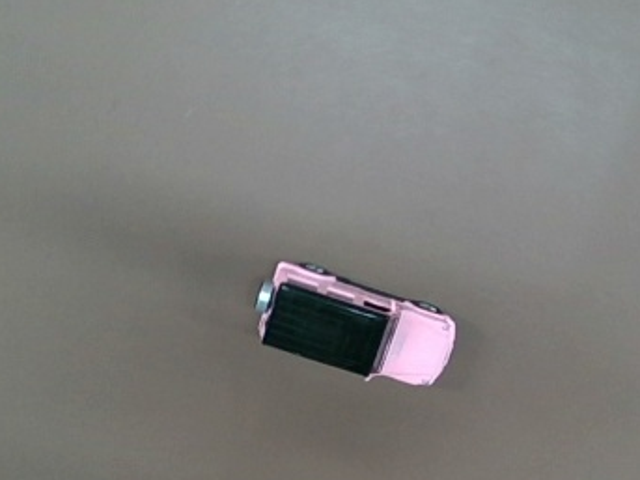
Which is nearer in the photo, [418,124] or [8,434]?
[418,124]

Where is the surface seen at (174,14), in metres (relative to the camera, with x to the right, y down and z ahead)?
(-0.090, -0.140, 0.467)

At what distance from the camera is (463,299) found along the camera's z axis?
0.490 meters

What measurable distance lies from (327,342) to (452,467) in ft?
0.482

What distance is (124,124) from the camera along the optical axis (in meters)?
0.480

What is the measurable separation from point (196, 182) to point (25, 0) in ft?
0.495

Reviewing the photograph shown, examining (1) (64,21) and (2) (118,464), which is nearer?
(1) (64,21)

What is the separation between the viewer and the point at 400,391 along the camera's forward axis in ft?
1.646

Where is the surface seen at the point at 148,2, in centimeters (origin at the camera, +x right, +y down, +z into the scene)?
(-10.6, -14.6, 46.7)

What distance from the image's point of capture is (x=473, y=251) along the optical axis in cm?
48.4

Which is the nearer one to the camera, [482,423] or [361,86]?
[361,86]

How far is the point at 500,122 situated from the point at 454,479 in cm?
25.3

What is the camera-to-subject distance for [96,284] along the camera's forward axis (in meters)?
0.498

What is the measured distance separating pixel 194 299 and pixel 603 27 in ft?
1.047

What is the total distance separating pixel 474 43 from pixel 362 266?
159 millimetres

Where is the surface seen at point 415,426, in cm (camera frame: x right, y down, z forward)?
(6.8, 13.3, 50.5)

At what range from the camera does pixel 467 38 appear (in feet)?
1.516

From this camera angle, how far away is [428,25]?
0.462m

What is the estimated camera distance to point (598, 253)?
0.480m

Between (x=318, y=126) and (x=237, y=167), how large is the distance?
0.059 metres

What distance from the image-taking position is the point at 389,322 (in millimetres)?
454
